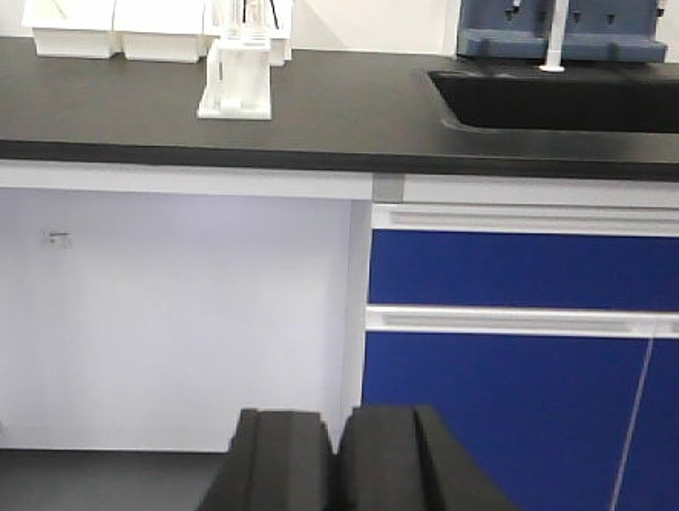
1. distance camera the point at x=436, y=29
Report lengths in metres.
1.58 m.
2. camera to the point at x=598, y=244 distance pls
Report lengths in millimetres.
981 mm.
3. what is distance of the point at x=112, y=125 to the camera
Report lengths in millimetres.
968 mm.
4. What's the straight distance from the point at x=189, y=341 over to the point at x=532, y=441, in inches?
26 in.
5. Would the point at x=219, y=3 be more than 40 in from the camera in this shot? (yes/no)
Yes.
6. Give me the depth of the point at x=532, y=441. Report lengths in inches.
43 in.
